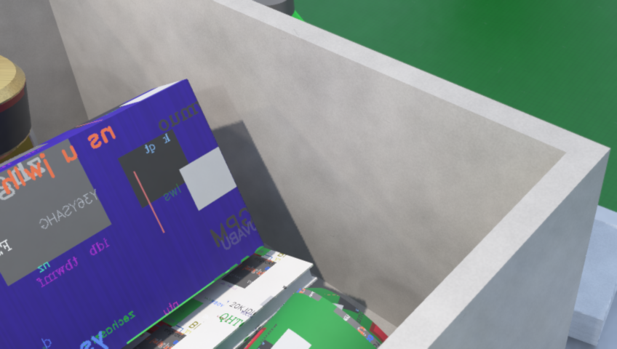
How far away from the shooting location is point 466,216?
0.348 meters

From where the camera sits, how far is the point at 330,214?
0.424m

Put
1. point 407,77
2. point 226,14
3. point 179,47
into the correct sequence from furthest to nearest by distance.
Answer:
1. point 179,47
2. point 226,14
3. point 407,77

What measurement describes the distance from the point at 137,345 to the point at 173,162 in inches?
3.50

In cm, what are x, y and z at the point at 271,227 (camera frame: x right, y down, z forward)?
(-2.2, 3.2, 48.0)

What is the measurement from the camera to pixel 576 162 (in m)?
0.285

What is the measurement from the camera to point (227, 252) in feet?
1.316

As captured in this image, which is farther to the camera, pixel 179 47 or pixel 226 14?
pixel 179 47

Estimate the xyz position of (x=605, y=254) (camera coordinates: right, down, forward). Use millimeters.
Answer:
(164, 44, 444)

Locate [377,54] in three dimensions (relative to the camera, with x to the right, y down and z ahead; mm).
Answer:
(30, -51, 344)

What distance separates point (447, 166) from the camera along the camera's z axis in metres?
0.338

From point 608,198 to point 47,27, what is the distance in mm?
1266

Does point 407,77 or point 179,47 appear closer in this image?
point 407,77

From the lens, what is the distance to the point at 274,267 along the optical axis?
0.413 meters

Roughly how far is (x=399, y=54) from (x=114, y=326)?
65.45 inches

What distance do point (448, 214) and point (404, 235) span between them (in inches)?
1.52

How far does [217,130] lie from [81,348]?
0.510ft

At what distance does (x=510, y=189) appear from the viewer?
320 mm

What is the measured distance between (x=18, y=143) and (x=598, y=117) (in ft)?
5.024

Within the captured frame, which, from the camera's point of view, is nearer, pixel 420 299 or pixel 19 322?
pixel 19 322

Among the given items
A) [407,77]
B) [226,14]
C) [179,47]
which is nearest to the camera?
[407,77]

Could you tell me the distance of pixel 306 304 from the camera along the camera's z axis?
13.45 inches

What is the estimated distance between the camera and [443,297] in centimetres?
24.5
